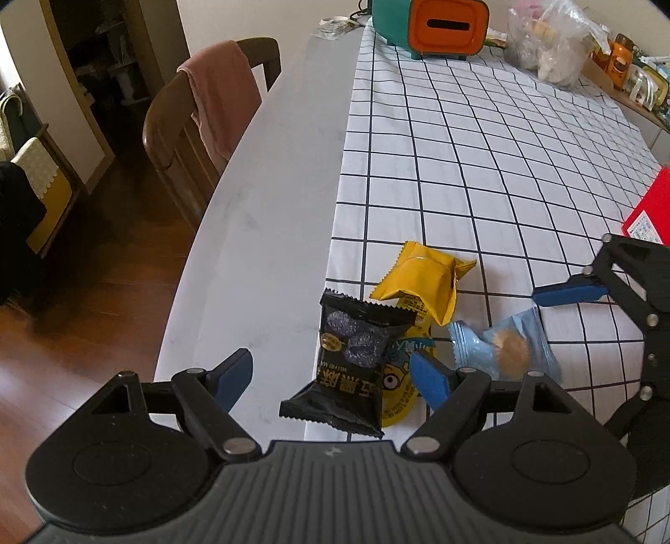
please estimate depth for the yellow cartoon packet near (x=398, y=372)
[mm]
183 mm.
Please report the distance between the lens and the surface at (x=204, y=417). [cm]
6.8 cm.
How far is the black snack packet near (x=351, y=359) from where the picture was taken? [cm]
15.6 cm.
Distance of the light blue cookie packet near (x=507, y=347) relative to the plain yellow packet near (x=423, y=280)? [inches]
2.8 in.
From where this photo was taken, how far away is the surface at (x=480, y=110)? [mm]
364 mm.
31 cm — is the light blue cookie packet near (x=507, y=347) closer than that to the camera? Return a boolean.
True
